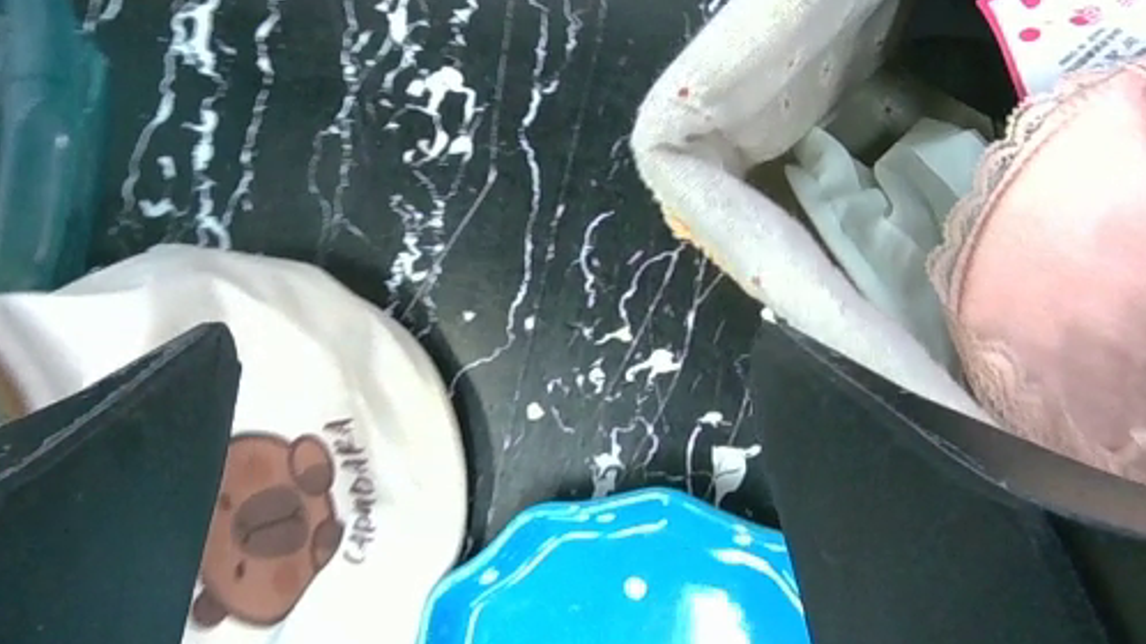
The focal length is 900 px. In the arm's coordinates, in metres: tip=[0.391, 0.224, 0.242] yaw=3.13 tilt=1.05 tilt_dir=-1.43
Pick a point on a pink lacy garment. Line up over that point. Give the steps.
Pink lacy garment: at (1078, 263)
Where the gripper would land: (642, 357)
Offset right in the picture ≈ 0.119 m
Offset up in the picture ≈ 0.019 m
Picture right, in the arm's axes = (cos(yaw), sin(yaw)) = (cos(3.13), sin(3.13)) = (-1.000, 0.012)
Picture up, in the arm's axes = (-sin(yaw), cos(yaw)) = (-0.012, -1.000)
Move = offset right * picture right + offset up * picture up = 0.119 * (-1.000, 0.012) + 0.019 * (-0.012, -1.000) = (-0.119, -0.018) m
Goal = tip + move = (0.391, 0.224) + (-0.119, -0.018) = (0.272, 0.206) m
Distance to move = sqrt((-0.119)^2 + (-0.018)^2) = 0.120 m
Lined up before moving (within 0.02 m)? 0.120 >= 0.02, so no
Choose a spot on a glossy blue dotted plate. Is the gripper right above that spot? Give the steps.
Glossy blue dotted plate: at (629, 629)
Where the gripper would land: (642, 357)
Offset right in the picture ≈ -0.008 m
Offset up in the picture ≈ -0.104 m
Picture right, in the arm's axes = (cos(yaw), sin(yaw)) = (cos(3.13), sin(3.13)) = (-1.000, 0.012)
Picture up, in the arm's axes = (-sin(yaw), cos(yaw)) = (-0.012, -1.000)
Move = offset right * picture right + offset up * picture up = -0.008 * (-1.000, 0.012) + (-0.104) * (-0.012, -1.000) = (0.009, 0.104) m
Goal = tip + move = (0.391, 0.224) + (0.009, 0.104) = (0.400, 0.328) m
Distance to move = sqrt(0.009^2 + 0.104^2) = 0.104 m
Lined up (within 0.02 m)? 0.104 >= 0.02, so no
